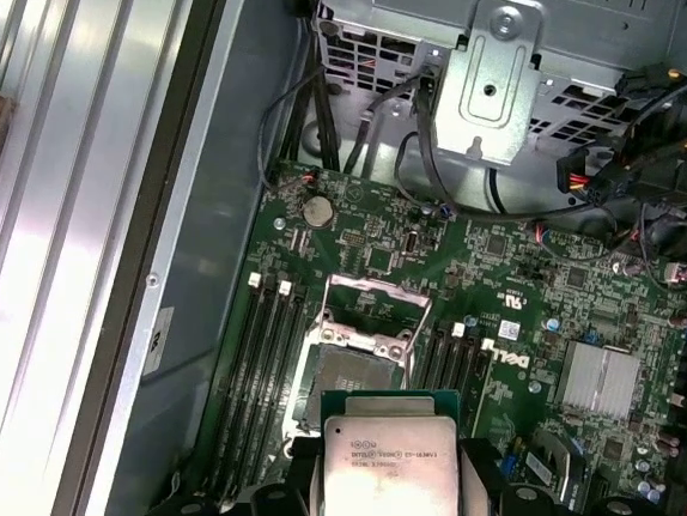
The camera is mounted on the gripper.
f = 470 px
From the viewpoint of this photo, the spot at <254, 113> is 262 mm away.
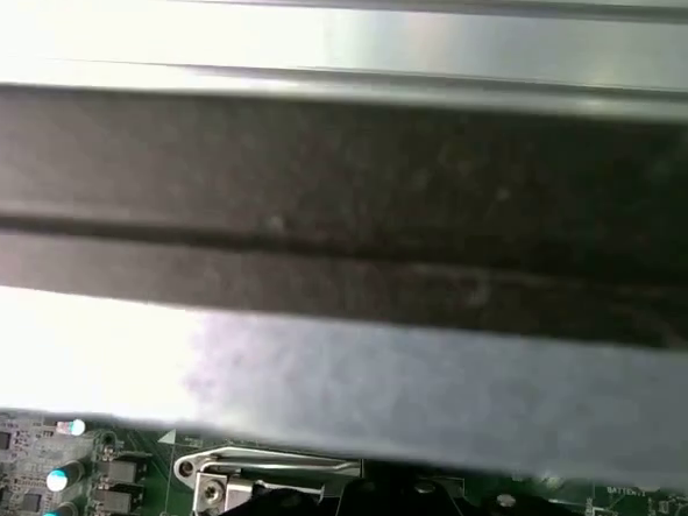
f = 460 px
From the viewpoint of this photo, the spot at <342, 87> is 212 mm away.
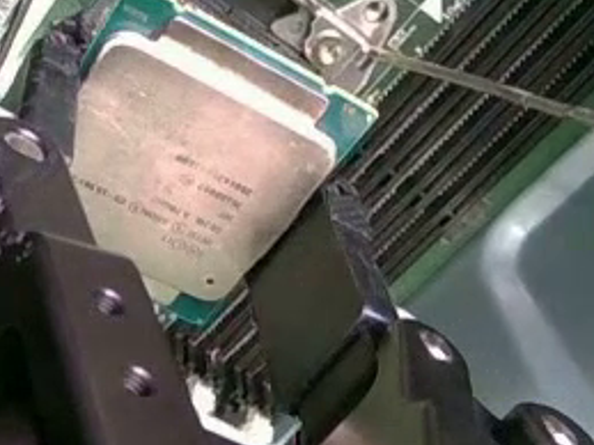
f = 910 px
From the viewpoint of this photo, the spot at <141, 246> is 153 mm away.
